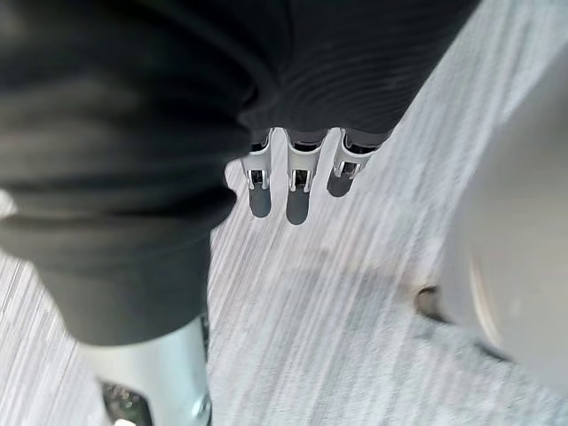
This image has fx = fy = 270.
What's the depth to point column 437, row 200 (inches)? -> approx. 20 inches
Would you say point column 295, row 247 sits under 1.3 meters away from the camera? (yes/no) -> yes
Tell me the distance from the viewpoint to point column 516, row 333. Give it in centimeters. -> approx. 16 centimeters
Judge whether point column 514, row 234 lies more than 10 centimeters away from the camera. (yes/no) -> yes
